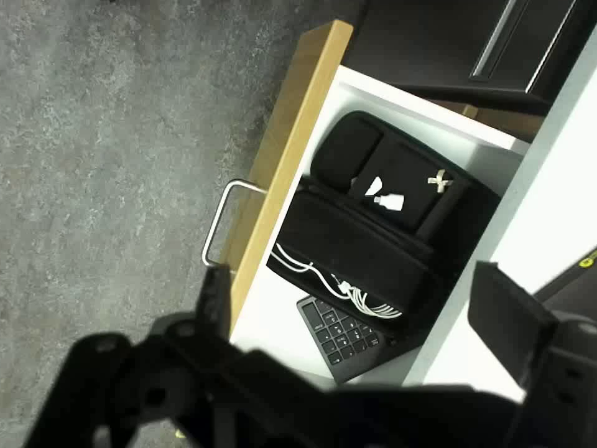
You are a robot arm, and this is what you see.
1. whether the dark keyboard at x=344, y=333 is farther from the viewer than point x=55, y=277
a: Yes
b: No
b: No
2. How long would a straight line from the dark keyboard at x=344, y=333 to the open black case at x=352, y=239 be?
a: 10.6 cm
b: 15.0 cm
b: 15.0 cm
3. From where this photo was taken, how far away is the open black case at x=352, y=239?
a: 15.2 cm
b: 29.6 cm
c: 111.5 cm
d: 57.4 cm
d: 57.4 cm
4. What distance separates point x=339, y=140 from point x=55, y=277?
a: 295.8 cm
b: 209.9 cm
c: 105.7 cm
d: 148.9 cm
c: 105.7 cm
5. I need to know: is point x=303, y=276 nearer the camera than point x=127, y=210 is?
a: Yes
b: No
a: Yes
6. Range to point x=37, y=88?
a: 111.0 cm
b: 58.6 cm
a: 111.0 cm
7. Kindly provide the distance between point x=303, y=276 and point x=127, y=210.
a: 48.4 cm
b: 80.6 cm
b: 80.6 cm
